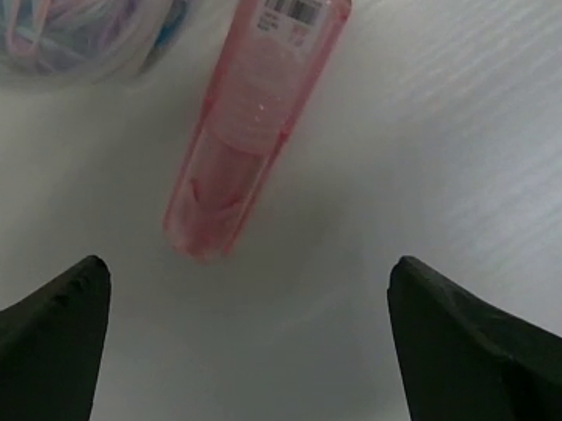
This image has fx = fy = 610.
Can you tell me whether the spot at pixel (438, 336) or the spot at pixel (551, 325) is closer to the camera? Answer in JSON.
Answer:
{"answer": "spot at pixel (438, 336)"}
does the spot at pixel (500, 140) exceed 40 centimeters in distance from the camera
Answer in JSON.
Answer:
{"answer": false}
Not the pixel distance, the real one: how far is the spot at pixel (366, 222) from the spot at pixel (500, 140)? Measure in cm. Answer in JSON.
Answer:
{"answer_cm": 4.4}
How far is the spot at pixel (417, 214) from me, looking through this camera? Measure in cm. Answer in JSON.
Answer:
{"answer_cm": 17.7}
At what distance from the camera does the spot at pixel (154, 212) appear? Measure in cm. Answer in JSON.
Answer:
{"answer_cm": 17.8}
